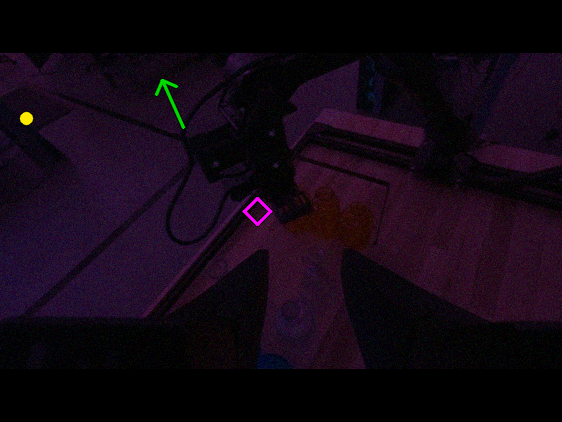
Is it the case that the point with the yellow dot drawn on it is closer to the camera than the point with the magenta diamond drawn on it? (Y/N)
N.
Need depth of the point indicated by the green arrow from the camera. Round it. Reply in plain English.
Estimated at 3.3 m.
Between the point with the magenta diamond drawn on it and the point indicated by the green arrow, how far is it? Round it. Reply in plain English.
The distance is about 3.4 m.
